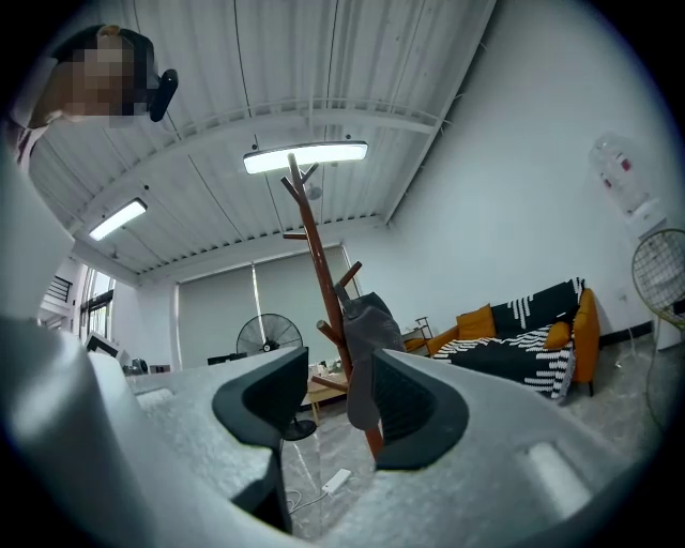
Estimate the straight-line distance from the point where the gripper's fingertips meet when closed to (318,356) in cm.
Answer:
257.5

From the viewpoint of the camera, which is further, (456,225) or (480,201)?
(456,225)

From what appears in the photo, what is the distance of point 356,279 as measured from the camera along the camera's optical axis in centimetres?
271.3

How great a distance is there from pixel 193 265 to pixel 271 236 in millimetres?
1629

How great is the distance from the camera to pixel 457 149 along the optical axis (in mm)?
1344

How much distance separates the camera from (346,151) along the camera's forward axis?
4.383ft

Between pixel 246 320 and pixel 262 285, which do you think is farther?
pixel 262 285

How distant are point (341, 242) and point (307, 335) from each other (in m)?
1.75

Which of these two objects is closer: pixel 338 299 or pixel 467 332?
pixel 338 299

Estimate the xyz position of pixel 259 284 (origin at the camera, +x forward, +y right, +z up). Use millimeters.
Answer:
(2638, -1416, -227)

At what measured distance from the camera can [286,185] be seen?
40.9 centimetres

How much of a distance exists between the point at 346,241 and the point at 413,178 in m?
1.55

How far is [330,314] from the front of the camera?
0.34 m

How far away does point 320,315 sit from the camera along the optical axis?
2565 mm

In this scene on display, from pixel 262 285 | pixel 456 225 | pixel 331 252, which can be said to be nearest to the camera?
pixel 456 225

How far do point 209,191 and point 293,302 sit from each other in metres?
2.00

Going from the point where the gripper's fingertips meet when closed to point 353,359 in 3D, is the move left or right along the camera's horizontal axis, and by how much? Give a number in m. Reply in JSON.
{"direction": "right", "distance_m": 0.029}

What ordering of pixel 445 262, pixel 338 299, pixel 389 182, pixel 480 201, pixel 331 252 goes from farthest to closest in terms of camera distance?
pixel 331 252 > pixel 389 182 > pixel 445 262 > pixel 480 201 > pixel 338 299

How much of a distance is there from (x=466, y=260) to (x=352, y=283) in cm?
178.4

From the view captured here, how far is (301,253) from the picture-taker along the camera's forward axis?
9.561 feet

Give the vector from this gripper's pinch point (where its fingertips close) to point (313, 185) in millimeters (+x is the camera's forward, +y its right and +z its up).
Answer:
(1608, -313, 1033)

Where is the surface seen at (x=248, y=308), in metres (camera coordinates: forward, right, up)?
(2.466, -1.544, -0.632)

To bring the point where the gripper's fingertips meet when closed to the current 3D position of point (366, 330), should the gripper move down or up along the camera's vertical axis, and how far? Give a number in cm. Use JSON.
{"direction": "down", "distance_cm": 4.9}

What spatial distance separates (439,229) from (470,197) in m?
0.64

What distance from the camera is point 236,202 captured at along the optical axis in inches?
71.98

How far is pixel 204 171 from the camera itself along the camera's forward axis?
4.192ft

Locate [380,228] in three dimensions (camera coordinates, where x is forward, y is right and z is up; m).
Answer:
(3.088, 0.780, 0.843)
